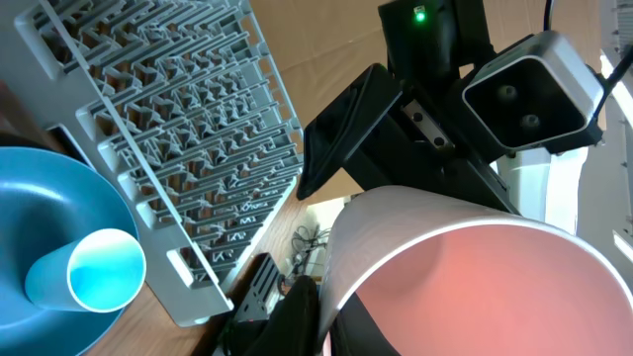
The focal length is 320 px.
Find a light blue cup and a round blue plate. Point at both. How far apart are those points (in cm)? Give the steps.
Light blue cup: at (86, 278), depth ≈ 33.6 cm
Round blue plate: at (62, 203), depth ≈ 34.8 cm
Offset across the image ≈ 8.6 cm
Depth offset = 34.8 - 33.6 = 1.2 cm
Straight-line distance = √(offset across the image² + depth offset²) = √(8.6² + 1.2²) = 8.7 cm
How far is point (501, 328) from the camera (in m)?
0.107
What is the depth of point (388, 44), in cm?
24.4
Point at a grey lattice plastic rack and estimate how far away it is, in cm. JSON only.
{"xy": [148, 74], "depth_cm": 50.1}
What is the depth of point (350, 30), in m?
0.784
